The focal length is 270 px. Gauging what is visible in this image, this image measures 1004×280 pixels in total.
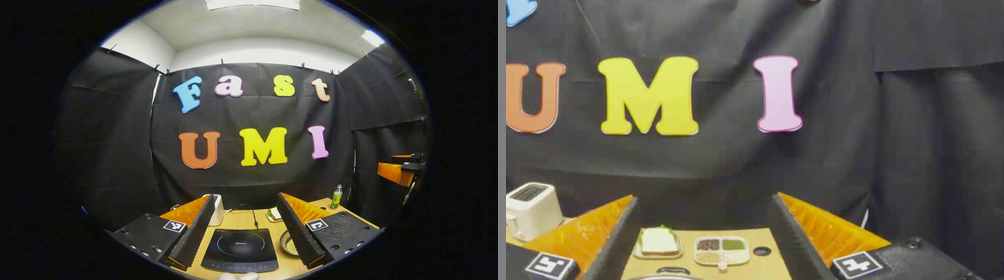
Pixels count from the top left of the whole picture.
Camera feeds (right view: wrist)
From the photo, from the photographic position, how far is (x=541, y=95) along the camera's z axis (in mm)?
699

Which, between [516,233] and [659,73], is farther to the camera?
[659,73]

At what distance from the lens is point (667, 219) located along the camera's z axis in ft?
3.10

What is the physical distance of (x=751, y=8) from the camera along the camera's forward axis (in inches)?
34.16

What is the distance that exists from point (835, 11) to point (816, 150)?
63.7 centimetres

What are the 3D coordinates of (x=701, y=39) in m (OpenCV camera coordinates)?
(-0.179, -0.403, 0.855)

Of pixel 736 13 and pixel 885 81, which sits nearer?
pixel 736 13

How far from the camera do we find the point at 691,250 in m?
0.73

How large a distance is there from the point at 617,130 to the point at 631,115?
8.1cm

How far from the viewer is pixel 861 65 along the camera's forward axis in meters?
1.00

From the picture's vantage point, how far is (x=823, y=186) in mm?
1063

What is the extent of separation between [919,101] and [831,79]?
1.212ft

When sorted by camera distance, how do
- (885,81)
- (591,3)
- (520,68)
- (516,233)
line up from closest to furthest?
(516,233), (520,68), (591,3), (885,81)

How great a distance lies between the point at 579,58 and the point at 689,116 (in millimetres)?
484

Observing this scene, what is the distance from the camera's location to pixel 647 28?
2.619 ft

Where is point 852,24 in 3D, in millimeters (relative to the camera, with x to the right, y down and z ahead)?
(438, -523, 967)

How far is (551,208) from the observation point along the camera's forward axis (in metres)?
0.66
